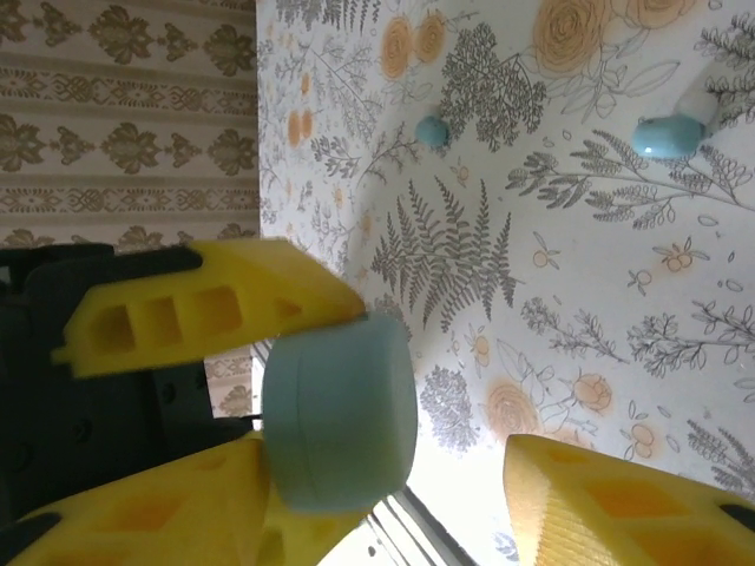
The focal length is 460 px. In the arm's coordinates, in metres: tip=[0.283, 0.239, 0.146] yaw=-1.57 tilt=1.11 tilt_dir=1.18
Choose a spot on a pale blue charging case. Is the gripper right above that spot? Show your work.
Pale blue charging case: at (340, 413)
Spot straight below the gripper: (386, 458)
Gap right in the image ≈ 0.001 m
Gap up in the image ≈ 0.012 m
Image right, in the arm's axes = (cos(yaw), sin(yaw)) = (cos(-1.57), sin(-1.57)) = (0.001, -1.000)
Image up, in the arm's axes = (-sin(yaw), cos(yaw)) = (1.000, 0.001)
Move = gap right × image right + gap up × image up = 0.001 × (0.001, -1.000) + 0.012 × (1.000, 0.001) = (0.012, -0.001) m
New position = tip + move = (0.283, 0.239) + (0.012, -0.001) = (0.295, 0.238) m
Distance to move = √(0.012² + (-0.001)²) = 0.012 m
Lined up (within 0.02 m)? 0.012 < 0.02, so yes
